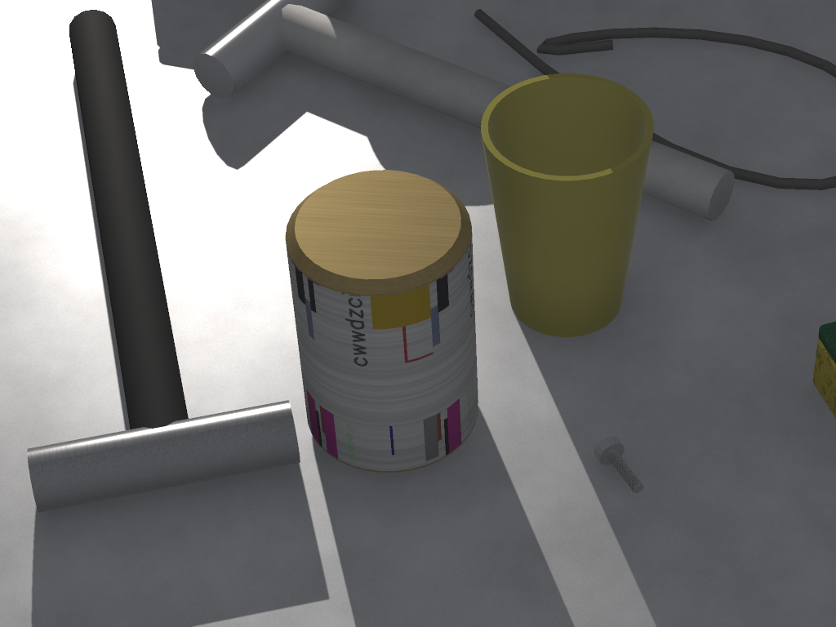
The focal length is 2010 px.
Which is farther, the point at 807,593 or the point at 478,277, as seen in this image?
the point at 478,277

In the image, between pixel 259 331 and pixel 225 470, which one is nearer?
pixel 225 470

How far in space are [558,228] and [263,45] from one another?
25.8 centimetres

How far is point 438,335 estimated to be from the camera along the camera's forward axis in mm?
798

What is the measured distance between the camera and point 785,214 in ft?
3.134

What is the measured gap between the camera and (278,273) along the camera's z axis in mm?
941

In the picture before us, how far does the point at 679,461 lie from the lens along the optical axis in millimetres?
845

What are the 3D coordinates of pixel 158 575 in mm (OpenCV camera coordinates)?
(-105, 106, 813)

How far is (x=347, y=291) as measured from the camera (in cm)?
77.4

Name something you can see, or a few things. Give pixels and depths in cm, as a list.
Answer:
- hammer [142, 327]: 88.2 cm

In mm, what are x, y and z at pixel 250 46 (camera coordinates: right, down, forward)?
(-86, -137, 1034)

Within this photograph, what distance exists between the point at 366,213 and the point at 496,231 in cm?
16.6

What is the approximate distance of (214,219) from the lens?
972 mm

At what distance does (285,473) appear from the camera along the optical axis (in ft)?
2.789

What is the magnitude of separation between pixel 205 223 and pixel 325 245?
0.638 ft

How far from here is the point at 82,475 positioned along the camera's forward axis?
825 millimetres

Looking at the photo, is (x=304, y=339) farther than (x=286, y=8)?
No

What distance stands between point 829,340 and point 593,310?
107mm
